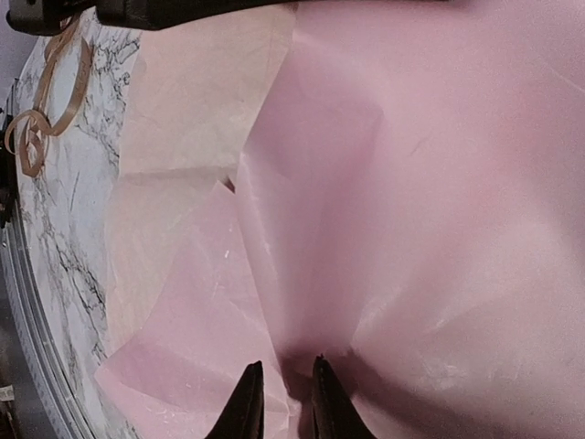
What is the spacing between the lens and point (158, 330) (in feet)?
0.429

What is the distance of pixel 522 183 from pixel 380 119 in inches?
1.81

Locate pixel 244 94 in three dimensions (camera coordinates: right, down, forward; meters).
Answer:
(-0.016, -0.049, 0.119)

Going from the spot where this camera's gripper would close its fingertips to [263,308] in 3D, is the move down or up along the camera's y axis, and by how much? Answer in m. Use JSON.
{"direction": "up", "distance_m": 0.021}

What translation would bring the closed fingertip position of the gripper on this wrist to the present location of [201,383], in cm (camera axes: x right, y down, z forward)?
(-3.6, 1.8, 2.3)

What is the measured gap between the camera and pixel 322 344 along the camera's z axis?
93 mm

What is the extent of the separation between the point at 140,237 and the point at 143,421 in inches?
4.03

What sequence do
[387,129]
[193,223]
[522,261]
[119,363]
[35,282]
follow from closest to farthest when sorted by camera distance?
1. [522,261]
2. [387,129]
3. [193,223]
4. [119,363]
5. [35,282]

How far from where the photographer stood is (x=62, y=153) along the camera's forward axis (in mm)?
205

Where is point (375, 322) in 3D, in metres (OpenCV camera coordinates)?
(0.026, 0.030, 0.085)

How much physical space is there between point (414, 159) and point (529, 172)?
3.4 cm

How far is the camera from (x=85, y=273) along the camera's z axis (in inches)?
6.73

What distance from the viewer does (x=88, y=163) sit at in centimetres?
17.9

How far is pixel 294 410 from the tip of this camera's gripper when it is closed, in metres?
0.015

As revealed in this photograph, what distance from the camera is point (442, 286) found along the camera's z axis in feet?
0.251

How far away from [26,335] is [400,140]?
382mm

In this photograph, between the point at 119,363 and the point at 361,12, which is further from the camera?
the point at 119,363

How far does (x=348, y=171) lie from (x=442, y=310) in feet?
0.160

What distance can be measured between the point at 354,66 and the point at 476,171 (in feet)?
0.170

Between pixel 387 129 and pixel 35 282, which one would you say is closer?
pixel 387 129

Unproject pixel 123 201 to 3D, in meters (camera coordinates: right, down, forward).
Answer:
(-0.085, -0.008, 0.152)

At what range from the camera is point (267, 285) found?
0.104 metres

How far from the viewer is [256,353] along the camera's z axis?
4.18 inches

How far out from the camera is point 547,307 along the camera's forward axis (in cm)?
6.1

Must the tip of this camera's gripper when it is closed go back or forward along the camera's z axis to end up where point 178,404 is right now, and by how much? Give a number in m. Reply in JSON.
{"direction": "forward", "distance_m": 0.028}

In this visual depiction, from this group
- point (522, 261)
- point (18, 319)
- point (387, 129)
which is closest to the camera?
point (522, 261)

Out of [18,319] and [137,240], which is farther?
[18,319]
